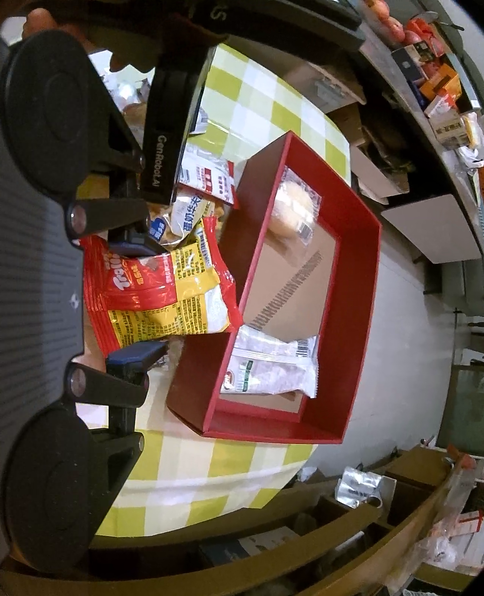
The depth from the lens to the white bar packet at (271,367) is 261 mm.
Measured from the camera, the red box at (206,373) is 194 mm away.
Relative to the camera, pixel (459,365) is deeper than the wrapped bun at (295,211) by 1307 mm.
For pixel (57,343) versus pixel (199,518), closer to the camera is pixel (57,343).
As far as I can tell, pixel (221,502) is 282 mm from the camera.
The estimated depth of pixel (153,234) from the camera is 202 mm.
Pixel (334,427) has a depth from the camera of 274 mm.
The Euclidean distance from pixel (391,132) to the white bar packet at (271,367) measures 708 mm.
